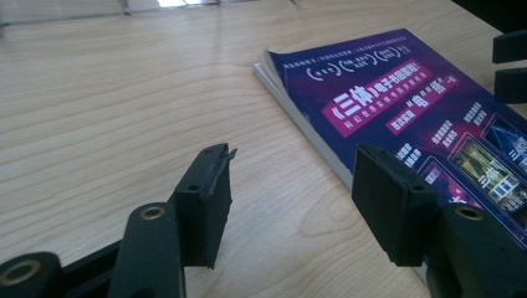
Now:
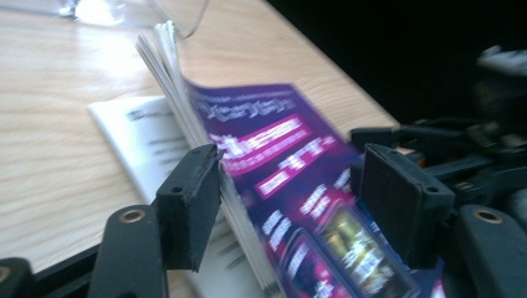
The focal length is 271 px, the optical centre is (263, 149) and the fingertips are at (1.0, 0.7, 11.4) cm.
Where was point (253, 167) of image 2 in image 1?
[382, 108]
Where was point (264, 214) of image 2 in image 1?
[396, 146]
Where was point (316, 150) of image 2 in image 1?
[439, 90]
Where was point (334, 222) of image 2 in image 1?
[464, 152]
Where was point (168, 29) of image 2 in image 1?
out of view
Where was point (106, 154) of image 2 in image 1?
[268, 101]
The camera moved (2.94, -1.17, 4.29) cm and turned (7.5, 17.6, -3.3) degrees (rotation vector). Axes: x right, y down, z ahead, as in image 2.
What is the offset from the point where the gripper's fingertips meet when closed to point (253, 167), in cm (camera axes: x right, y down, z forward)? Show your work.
In image 1: (382, 108)
Lens distortion: small
Without the rotation = (382, 108) rotated by (-7.5, -17.6, 3.3) degrees = (292, 150)
Parallax in x = 292 − 253 = 39 px
Pixels from centre = 292 − 263 = 29 px
Depth = (focal length × move right − pixels from centre × move ahead) / parallax = (271 × 2.94 − 29 × 4.29) / 39 = (796.74 − 124.41) / 39 = 672.33 / 39 = 17.2 cm
Right of the camera = (x − centre x) × depth / focal length = (253 − 263) × 17.2 / 271 = -0.6 cm
Down from the camera = (y − centre y) × depth / focal length = (167 − 149) × 17.2 / 271 = 1.1 cm
From the fingertips = (right, down, depth) − fingertips = (-0.6, 1.1, 17.2) − (1.0, 0.7, 11.4) = (-1.6, 0.4, 5.8) cm
Between the fingers? no
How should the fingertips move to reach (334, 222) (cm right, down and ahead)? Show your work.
In image 1: (464, 152)
Lens distortion: small
Without the rotation = (464, 152) rotated by (-7.5, -17.6, 3.3) degrees = (356, 193)
Parallax in y = 193 − 222 = -29 px
Pixels from centre = 193 − 149 = 44 px
Depth = (focal length × move down − pixels from centre × move ahead) / parallax = (271 × (-1.17) − 44 × 4.29) / (-29) = (-317.07 − 188.76) / (-29) = -505.83 / (-29) = 17.4 cm
Right of the camera = (x − centre x) × depth / focal length = (334 − 263) × 17.4 / 271 = 4.6 cm
Down from the camera = (y − centre y) × depth / focal length = (222 − 149) × 17.4 / 271 = 4.7 cm
From the fingertips = (right, down, depth) − fingertips = (4.6, 4.7, 17.4) − (1.0, 0.7, 11.4) = (3.6, 4.0, 6.0) cm
Between the fingers? no
